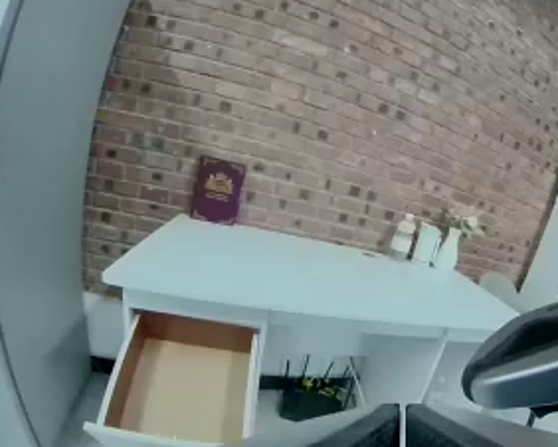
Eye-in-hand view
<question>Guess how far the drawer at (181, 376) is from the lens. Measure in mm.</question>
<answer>Its depth is about 706 mm.</answer>
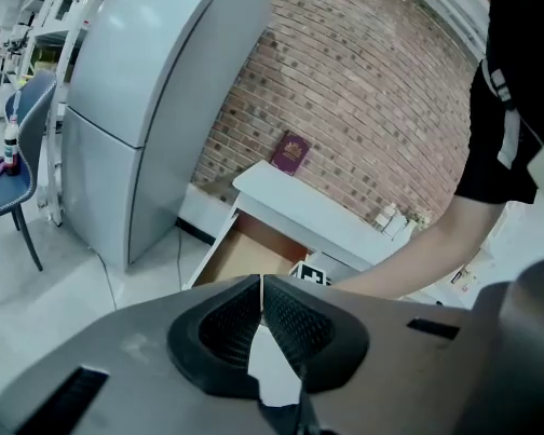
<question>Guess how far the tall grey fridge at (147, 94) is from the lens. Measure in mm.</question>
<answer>Its depth is about 285 mm.</answer>
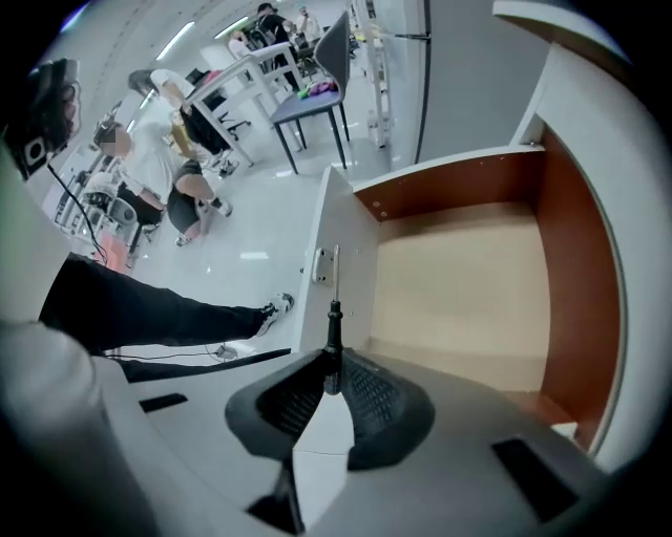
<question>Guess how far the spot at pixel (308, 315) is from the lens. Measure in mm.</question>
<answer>Its depth is about 164 mm.</answer>
